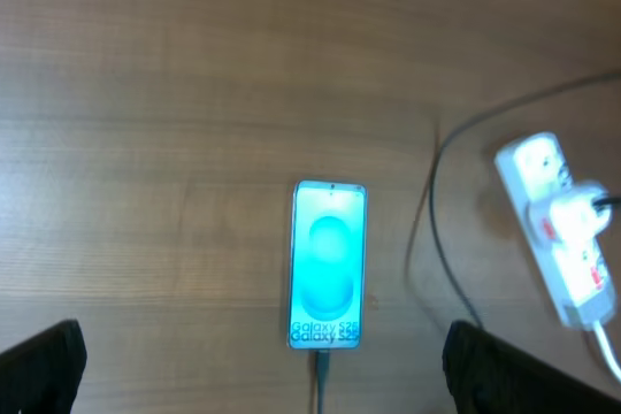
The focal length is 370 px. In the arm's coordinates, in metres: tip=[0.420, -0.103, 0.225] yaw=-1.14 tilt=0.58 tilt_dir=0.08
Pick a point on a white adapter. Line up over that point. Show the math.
White adapter: at (560, 219)
Where the gripper would land: (207, 269)
Gap right in the image ~ 0.323 m
Gap up in the image ~ 0.049 m
Image right, in the arm's axes = (cos(yaw), sin(yaw)) = (cos(-1.14), sin(-1.14)) = (0.418, -0.909)
Image up, in the arm's axes = (-sin(yaw), cos(yaw)) = (0.909, 0.418)
Move = gap right * image right + gap up * image up = 0.323 * (0.418, -0.909) + 0.049 * (0.909, 0.418) = (0.180, -0.273) m
New position = tip + move = (0.420, -0.103) + (0.180, -0.273) = (0.600, -0.376) m
Distance to move = sqrt(0.180**2 + (-0.273)**2) = 0.327 m
Lined up before moving (within 0.02 m)? 0.327 >= 0.02, so no
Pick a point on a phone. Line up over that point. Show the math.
Phone: at (330, 202)
Where the gripper would land: (207, 269)
Gap right in the image ~ 0.111 m
Gap up in the image ~ 0.061 m
Image right, in the arm's axes = (cos(yaw), sin(yaw)) = (cos(-1.14), sin(-1.14)) = (0.418, -0.909)
Image up, in the arm's axes = (-sin(yaw), cos(yaw)) = (0.909, 0.418)
Move = gap right * image right + gap up * image up = 0.111 * (0.418, -0.909) + 0.061 * (0.909, 0.418) = (0.102, -0.075) m
New position = tip + move = (0.420, -0.103) + (0.102, -0.075) = (0.522, -0.178) m
Distance to move = sqrt(0.102**2 + (-0.075)**2) = 0.127 m
Lined up before moving (within 0.02 m)? 0.127 >= 0.02, so no
